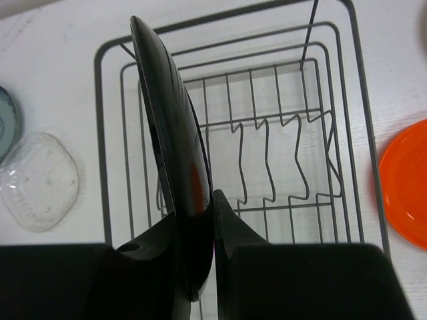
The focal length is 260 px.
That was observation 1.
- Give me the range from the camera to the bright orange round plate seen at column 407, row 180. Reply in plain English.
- The estimated depth of the bright orange round plate seen at column 407, row 180 from the camera is 11.5 inches.
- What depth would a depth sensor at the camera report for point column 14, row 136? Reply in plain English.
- In this image, the depth of point column 14, row 136 is roughly 16.9 inches.
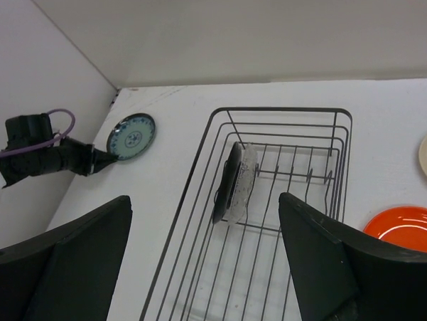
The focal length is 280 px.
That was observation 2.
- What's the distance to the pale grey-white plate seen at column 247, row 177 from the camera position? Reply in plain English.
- In camera coordinates, the pale grey-white plate seen at column 247, row 177 has a depth of 17.9 inches.
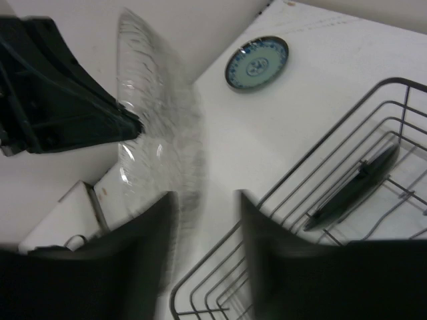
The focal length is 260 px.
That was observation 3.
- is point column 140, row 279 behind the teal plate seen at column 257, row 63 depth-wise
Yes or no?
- No
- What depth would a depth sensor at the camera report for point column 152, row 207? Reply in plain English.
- From the viewpoint of this photo, point column 152, row 207 is 4.5 inches away.
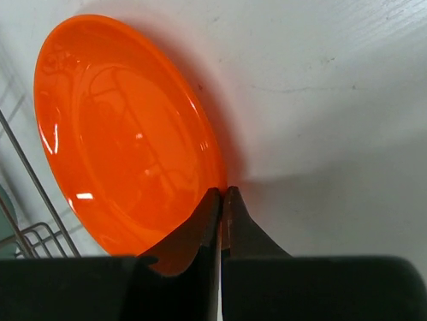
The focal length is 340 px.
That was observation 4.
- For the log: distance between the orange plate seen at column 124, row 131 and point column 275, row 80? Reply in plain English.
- The vector from the orange plate seen at column 124, row 131 to point column 275, row 80 has a length of 3.8 inches.
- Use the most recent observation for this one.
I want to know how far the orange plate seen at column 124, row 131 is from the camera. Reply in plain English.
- From where the picture was taken, the orange plate seen at column 124, row 131 is about 7.5 inches away.
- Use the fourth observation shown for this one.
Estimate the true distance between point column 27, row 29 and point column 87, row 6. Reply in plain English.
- A string stretched from point column 27, row 29 to point column 87, row 6 would measure 2.8 inches.
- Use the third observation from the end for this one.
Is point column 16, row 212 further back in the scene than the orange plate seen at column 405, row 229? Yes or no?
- Yes
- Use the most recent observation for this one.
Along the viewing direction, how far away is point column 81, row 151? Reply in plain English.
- The distance from the camera to point column 81, row 151 is 8.7 inches.
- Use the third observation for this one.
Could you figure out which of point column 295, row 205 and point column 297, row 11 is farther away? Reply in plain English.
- Of point column 295, row 205 and point column 297, row 11, the camera is farther from point column 297, row 11.
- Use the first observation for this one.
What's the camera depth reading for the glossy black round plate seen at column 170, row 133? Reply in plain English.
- Looking through the camera, the glossy black round plate seen at column 170, row 133 is about 3.8 inches away.
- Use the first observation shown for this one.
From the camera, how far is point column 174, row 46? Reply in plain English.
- Point column 174, row 46 is at a depth of 14.7 inches.
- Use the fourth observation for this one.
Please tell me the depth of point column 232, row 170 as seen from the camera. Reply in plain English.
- The estimated depth of point column 232, row 170 from the camera is 6.2 inches.
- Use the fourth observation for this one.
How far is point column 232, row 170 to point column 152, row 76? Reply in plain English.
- The vector from point column 232, row 170 to point column 152, row 76 has a length of 2.3 inches.
